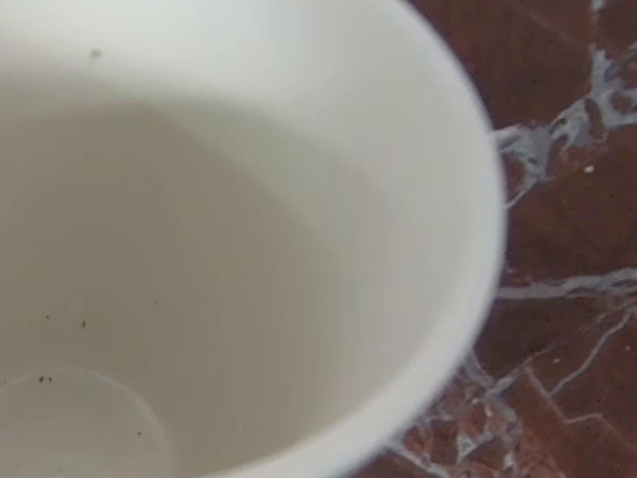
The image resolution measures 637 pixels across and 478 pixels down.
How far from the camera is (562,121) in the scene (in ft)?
0.754

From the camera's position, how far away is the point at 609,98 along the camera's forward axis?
23.6 cm

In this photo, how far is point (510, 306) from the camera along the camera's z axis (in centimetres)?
21.1

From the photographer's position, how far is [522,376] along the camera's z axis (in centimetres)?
20.8

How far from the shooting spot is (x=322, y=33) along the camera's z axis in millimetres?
82
